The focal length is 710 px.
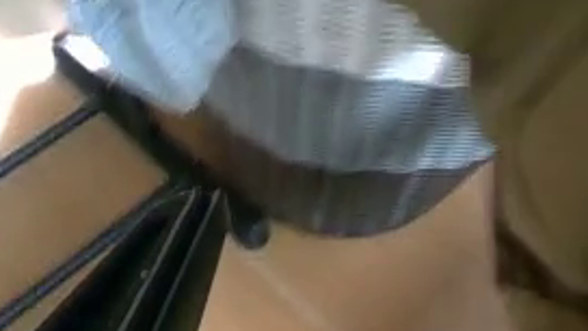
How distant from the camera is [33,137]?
971 millimetres

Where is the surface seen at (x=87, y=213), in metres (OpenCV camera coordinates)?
(-0.244, 0.060, 0.919)

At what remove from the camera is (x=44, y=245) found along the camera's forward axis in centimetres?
89.9

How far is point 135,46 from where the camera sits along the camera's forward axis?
0.558m

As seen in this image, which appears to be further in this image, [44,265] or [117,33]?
[44,265]

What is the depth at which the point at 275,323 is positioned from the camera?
0.834 metres

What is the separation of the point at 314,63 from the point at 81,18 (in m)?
0.177

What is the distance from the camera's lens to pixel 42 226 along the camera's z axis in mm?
913

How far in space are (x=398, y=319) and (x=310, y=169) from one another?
0.720 feet

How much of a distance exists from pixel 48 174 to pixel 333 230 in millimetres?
361

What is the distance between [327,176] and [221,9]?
250mm

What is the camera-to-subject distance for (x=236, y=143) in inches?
30.89

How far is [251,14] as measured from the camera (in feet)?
1.886

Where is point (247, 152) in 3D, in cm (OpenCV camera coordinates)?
(-4.6, -1.3, 78.9)

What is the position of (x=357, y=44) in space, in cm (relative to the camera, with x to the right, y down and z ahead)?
(5.3, -9.7, 58.2)

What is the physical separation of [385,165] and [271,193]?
0.162 metres

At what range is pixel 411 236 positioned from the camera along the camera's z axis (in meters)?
0.884

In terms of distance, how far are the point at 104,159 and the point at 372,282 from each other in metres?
0.374

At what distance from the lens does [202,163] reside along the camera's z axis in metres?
0.917
